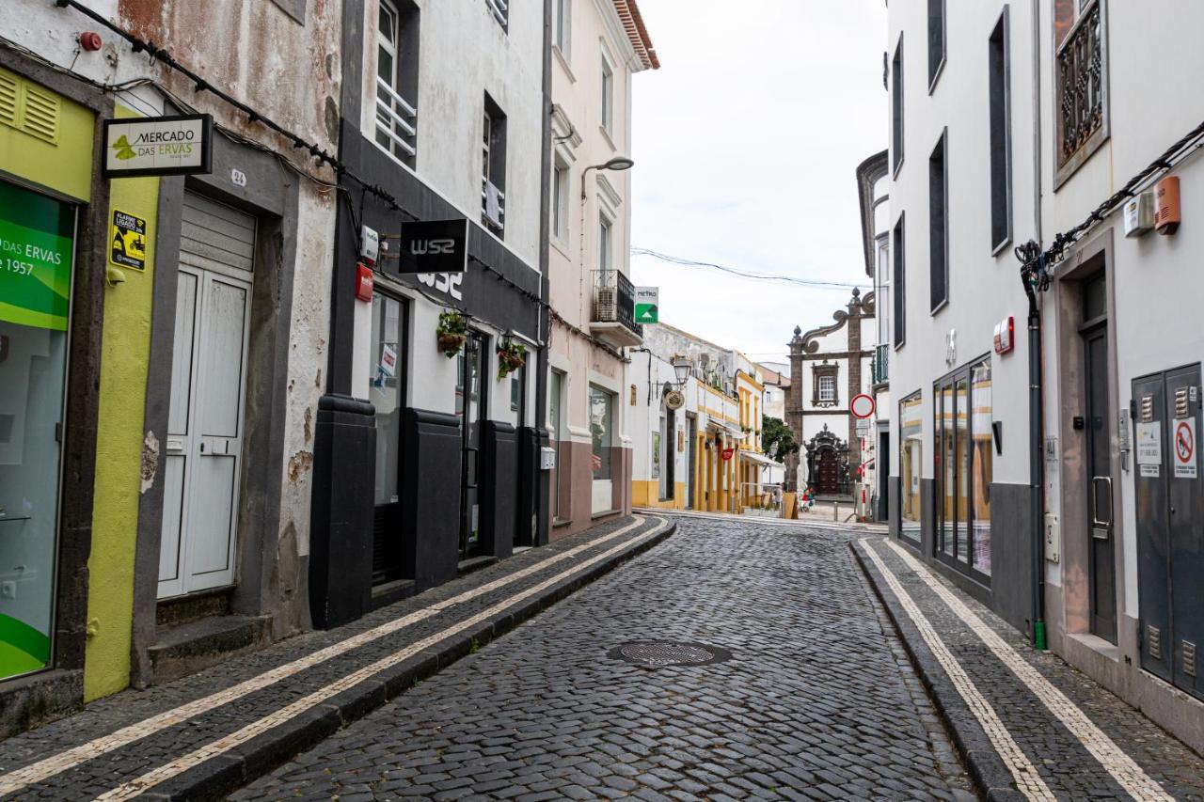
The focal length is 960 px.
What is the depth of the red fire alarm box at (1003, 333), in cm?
849.2
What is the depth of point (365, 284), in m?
8.266
